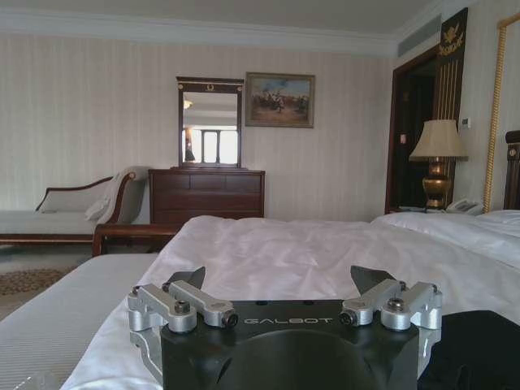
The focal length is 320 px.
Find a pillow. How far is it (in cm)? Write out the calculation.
Pixel: (96, 210)
Edges: (86, 219), (106, 199)
Apparent span = √((106 - 86)² + (219 - 199)²) = 28 px
Actual span ≈ 25.1 cm
Depth = focal length × actual span / apparent span = 320 × 25.1 / 28 = 286.9 cm
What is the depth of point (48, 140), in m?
3.46
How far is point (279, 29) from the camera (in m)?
3.58
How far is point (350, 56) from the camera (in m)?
3.74
